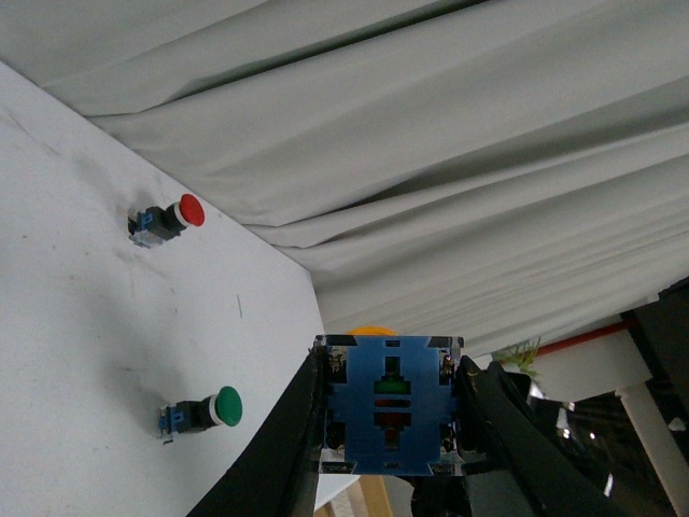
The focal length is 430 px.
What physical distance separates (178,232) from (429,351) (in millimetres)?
428

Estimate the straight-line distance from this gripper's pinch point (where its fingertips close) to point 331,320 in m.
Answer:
0.933

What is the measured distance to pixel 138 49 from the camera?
35.4 centimetres

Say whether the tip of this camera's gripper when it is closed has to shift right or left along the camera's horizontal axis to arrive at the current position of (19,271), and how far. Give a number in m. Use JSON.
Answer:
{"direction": "left", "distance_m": 0.255}

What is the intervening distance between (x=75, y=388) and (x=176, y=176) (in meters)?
0.322

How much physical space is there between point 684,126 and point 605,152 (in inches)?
4.55

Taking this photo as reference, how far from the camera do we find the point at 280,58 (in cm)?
40.5

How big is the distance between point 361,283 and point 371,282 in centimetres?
2.5

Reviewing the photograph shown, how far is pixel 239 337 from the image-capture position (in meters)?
0.609

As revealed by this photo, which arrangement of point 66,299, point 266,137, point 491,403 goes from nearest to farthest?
point 491,403 → point 66,299 → point 266,137

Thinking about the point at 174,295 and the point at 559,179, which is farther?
the point at 559,179

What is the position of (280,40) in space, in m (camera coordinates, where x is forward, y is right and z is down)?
(0.379, -0.057, -0.199)

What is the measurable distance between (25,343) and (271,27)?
313 mm

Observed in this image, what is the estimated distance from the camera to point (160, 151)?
0.513 metres

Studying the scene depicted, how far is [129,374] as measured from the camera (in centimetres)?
38.9

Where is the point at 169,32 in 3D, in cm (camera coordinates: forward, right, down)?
(34.1, -14.0, -18.5)

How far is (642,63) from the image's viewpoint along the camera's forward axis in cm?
53.7

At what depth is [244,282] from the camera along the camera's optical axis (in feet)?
2.273

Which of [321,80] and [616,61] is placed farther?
[616,61]

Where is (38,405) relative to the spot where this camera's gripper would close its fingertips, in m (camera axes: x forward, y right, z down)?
(0.199, -0.225, 0.078)

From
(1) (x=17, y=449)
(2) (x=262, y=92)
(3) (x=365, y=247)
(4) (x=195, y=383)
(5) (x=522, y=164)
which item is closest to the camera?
(1) (x=17, y=449)

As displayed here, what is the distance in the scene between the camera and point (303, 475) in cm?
7.2

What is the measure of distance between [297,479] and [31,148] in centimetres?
42.3

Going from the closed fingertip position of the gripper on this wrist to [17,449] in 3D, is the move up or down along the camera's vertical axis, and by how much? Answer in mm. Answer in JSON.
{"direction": "down", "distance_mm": 99}

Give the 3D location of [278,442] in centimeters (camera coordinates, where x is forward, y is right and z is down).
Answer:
(7.0, -1.1, 2.9)

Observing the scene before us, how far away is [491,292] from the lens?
1188mm
